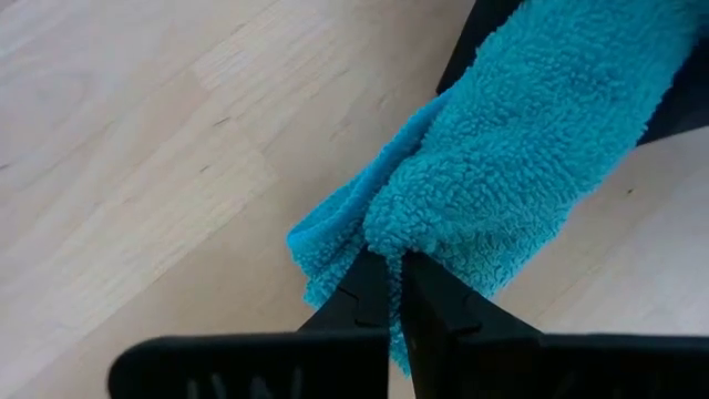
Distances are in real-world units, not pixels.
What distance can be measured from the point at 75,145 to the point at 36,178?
0.049 ft

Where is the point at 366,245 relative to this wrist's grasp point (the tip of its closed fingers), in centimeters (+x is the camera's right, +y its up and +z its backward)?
(-0.8, 0.7, 0.8)

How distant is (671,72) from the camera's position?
92mm

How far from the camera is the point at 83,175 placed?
106 mm

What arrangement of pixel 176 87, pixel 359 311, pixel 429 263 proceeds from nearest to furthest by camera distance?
pixel 359 311
pixel 429 263
pixel 176 87

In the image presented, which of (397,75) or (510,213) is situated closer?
(510,213)

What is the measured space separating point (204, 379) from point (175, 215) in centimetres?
8.5

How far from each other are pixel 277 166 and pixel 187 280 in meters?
0.044

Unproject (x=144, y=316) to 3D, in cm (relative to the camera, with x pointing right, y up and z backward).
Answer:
(-6.5, -3.4, -10.8)

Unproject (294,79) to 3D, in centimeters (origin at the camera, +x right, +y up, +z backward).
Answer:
(-2.0, 3.9, -11.3)

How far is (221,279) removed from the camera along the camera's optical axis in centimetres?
11.0

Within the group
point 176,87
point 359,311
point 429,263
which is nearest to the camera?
point 359,311

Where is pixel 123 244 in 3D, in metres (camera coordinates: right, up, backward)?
(-0.071, -0.012, -0.107)

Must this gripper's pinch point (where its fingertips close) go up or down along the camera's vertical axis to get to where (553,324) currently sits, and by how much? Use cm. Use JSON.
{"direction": "down", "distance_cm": 2.2}

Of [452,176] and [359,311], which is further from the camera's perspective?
[452,176]

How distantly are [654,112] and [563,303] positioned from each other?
6.4 cm

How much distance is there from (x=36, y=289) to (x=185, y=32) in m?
0.089

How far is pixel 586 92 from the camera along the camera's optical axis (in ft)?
0.305

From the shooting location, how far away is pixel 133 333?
107 mm

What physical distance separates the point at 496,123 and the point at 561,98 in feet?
0.056

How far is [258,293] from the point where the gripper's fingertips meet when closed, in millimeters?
42

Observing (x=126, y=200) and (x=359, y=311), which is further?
(x=126, y=200)

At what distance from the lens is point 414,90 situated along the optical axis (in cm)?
11.7

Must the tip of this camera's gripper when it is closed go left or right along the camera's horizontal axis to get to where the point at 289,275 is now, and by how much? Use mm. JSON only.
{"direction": "left", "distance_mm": 31}

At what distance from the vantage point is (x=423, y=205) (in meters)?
0.095

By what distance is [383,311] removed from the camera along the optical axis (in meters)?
0.065

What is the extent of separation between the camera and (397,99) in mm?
116
